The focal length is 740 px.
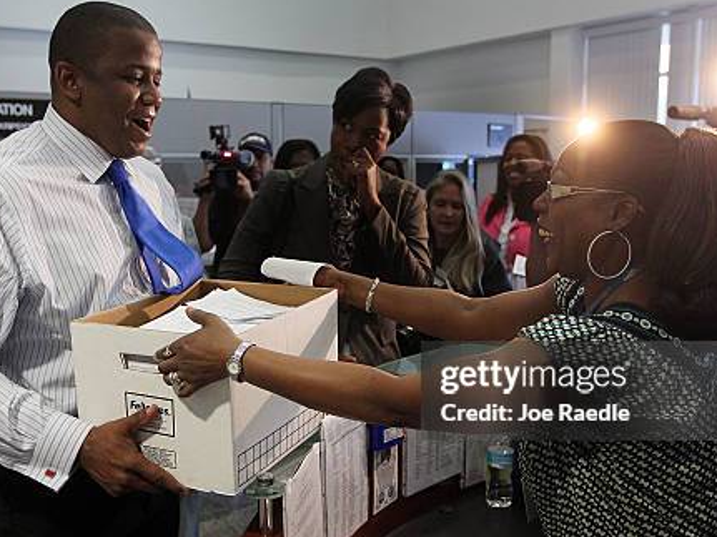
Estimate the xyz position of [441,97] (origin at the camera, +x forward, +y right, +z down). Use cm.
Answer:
(800, 89, -184)

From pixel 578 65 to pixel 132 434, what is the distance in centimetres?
627

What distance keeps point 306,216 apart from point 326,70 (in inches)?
248

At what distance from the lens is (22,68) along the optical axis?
6048 mm

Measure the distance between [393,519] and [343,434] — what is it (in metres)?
0.27

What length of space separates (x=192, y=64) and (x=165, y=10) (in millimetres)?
563

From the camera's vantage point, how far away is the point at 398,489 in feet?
4.84

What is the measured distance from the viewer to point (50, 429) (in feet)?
3.61

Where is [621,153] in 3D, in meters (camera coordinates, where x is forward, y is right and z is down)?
(1.01, 0.35, -0.15)

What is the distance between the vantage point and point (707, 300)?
3.19 ft

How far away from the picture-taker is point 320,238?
188cm

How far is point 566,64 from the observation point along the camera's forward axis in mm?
6530

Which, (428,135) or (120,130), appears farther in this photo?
(428,135)

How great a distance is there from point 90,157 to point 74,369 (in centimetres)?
38

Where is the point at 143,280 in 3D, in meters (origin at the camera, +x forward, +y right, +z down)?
(1.32, -0.39, 0.02)

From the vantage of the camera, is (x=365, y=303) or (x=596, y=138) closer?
(x=596, y=138)

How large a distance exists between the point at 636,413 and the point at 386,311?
70 cm

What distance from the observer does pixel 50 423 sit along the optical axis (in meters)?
1.11

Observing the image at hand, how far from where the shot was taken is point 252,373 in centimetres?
96

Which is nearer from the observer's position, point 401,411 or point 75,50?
point 401,411

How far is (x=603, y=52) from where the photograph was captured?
6.42 metres

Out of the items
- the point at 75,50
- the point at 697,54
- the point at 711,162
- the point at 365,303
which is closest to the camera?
the point at 711,162

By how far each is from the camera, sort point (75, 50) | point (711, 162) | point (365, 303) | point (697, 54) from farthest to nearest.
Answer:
1. point (697, 54)
2. point (365, 303)
3. point (75, 50)
4. point (711, 162)
